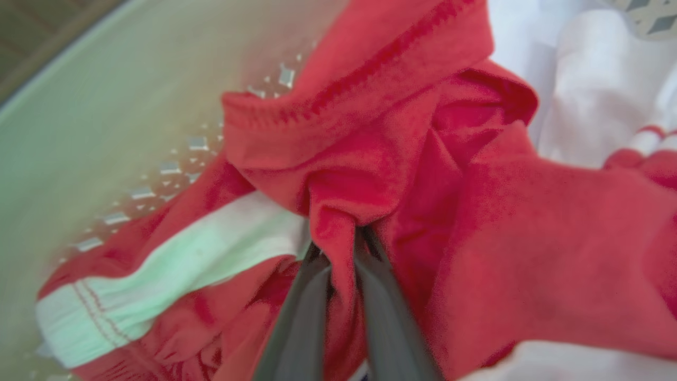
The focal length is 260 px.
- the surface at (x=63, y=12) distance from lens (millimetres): 195
